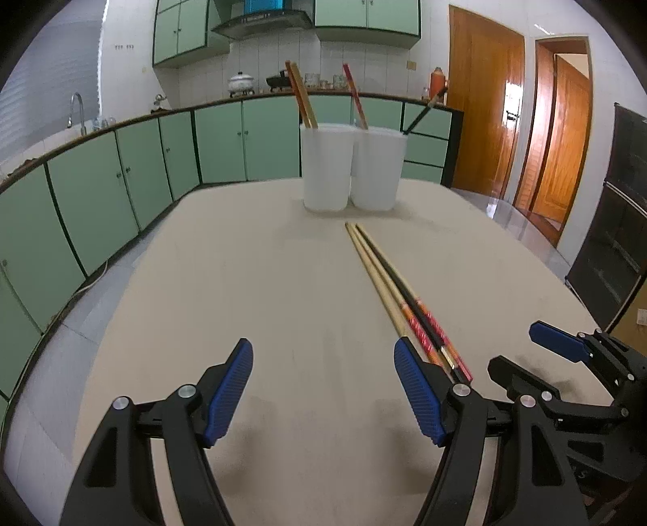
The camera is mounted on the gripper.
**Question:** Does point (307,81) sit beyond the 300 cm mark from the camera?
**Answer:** No

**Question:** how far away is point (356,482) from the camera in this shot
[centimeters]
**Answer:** The camera is 10.2 cm from point (356,482).

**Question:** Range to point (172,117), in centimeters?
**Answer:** 131.1 cm from the camera.

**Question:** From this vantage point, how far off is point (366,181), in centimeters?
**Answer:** Somewhere near 33.4 cm.

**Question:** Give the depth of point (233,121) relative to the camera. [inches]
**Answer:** Depth: 61.7 in.

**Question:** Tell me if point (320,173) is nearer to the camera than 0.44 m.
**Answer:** Yes

